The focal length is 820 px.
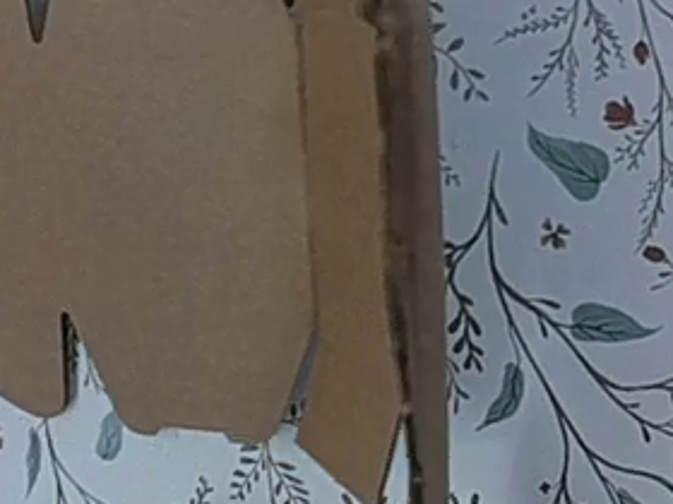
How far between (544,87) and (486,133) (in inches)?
1.05

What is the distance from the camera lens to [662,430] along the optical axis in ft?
0.940

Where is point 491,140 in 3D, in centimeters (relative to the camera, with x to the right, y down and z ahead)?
(5.5, -3.9, 28.6)

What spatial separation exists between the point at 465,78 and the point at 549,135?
37mm

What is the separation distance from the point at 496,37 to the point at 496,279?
0.087 m

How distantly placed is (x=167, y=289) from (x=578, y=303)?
14.5 cm

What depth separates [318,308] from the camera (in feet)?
0.874

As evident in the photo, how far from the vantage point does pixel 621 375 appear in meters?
0.287

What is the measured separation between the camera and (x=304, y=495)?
1.002ft

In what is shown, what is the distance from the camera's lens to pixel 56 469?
0.318 meters

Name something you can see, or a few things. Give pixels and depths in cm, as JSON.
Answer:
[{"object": "sheet", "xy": [138, 154], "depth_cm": 26.2}]

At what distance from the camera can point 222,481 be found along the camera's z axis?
30.9 cm

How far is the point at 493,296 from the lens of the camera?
290mm

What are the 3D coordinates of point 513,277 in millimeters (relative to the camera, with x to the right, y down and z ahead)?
(63, 9, 289)

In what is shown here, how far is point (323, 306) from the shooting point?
26.3 cm
